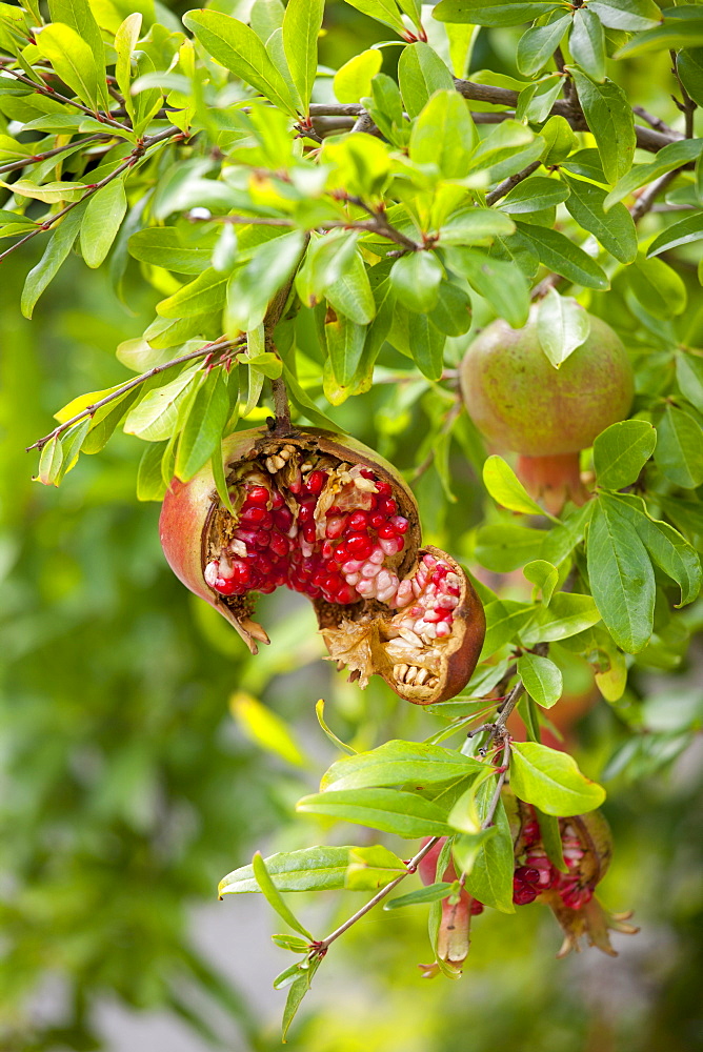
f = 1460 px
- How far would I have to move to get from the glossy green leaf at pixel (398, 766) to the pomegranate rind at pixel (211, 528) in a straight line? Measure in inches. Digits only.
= 4.2
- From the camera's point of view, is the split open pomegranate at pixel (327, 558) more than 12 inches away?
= yes
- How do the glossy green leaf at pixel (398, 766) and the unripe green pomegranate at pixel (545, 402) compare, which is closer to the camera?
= glossy green leaf
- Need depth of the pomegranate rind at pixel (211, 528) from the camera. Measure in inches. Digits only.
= 20.5
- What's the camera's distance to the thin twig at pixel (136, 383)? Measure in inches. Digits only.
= 20.4
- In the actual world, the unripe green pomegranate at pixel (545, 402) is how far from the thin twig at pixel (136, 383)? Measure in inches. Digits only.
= 6.6
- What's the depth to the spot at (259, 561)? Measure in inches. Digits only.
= 21.3
